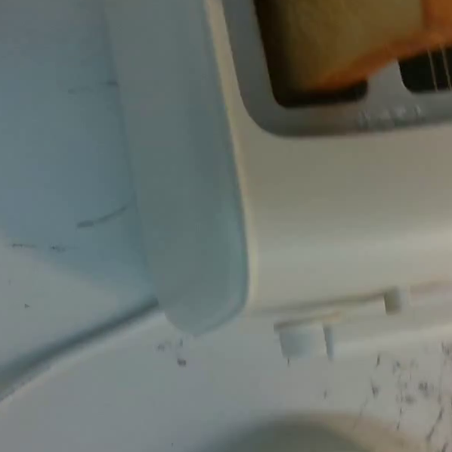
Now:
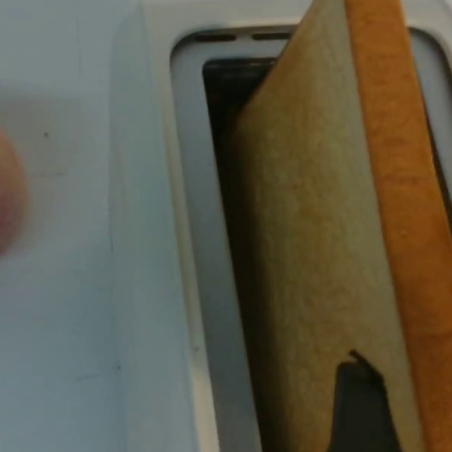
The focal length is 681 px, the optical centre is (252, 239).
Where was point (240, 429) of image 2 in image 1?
[252, 50]
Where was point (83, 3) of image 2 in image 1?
out of view
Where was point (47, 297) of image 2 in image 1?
[32, 9]
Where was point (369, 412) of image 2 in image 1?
on the gripper
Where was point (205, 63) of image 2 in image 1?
out of view
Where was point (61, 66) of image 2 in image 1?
out of view
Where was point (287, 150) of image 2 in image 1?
out of view
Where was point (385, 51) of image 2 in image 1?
out of view
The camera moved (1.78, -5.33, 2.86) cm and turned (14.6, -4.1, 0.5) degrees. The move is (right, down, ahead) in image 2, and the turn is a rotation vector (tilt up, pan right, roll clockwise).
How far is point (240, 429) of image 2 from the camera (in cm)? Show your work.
In image 1: (252, 50)
Lens distortion: small
Without the rotation = (252, 50) rotated by (-14.6, 4.1, -0.5) degrees = (299, 228)
Disparity in y = 228 - 429 = -201 px
Pixels from centre = 228 - 239 = -11 px
Depth = (focal length * move down - pixels from centre * move ahead) / disparity = (681 * (-5.33) - (-11) * 2.86) / (-201) = (-3629.73 - (-31.46)) / (-201) = -3598.27 / (-201) = 17.9 cm
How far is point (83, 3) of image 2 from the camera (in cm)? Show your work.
In image 1: out of view, so can't triangulate
Estimated depth ≈ 42.4 cm
